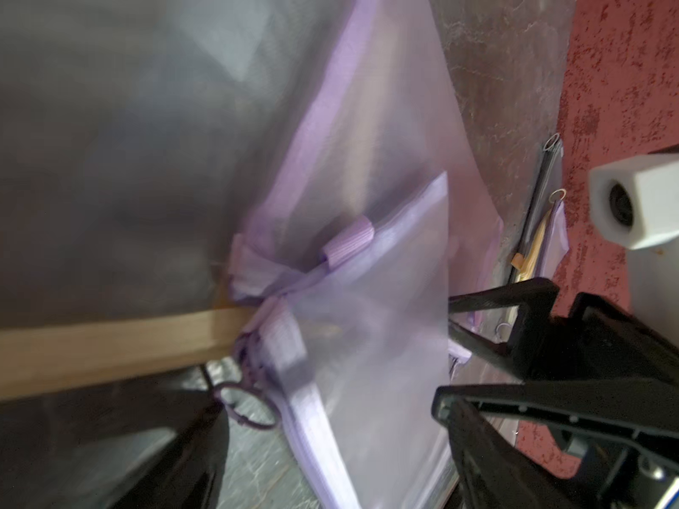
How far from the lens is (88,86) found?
0.198 ft

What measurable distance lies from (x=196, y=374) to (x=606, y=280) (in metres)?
0.606

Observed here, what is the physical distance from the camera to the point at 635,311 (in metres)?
0.151

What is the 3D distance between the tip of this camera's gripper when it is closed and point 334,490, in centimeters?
5.7

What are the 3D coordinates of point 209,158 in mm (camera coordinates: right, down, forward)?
(-36, -25, 80)

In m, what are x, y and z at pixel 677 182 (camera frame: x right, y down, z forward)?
(0.124, -0.025, 0.104)

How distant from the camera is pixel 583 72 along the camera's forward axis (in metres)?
0.446

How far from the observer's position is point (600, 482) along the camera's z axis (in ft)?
0.349

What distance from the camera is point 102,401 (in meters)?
0.071

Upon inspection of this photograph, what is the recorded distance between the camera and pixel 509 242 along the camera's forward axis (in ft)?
1.100

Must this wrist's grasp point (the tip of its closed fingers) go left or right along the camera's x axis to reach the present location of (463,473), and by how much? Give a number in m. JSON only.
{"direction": "right", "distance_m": 0.037}

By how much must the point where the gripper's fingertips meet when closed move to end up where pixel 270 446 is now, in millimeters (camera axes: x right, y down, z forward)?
(-27, 22, 18)

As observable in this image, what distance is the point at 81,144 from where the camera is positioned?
0.200 ft

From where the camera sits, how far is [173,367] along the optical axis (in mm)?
76

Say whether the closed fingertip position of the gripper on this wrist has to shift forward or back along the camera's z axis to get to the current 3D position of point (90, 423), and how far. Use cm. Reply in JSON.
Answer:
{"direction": "back", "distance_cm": 2.6}

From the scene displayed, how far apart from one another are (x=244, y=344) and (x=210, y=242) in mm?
30

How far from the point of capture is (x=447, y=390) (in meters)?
0.119

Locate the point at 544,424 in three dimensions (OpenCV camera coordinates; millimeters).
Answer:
(76, 59, 106)

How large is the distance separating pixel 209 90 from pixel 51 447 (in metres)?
0.089

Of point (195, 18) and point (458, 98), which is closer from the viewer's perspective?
point (195, 18)

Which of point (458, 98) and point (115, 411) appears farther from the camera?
point (458, 98)

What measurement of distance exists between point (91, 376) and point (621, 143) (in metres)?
0.628

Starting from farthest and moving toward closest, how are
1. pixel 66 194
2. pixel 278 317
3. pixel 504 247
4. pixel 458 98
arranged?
pixel 504 247 → pixel 458 98 → pixel 278 317 → pixel 66 194

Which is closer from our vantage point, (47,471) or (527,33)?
(47,471)

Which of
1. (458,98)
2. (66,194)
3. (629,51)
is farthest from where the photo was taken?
(629,51)

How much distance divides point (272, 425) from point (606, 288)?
579 mm

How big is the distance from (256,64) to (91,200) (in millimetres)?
55
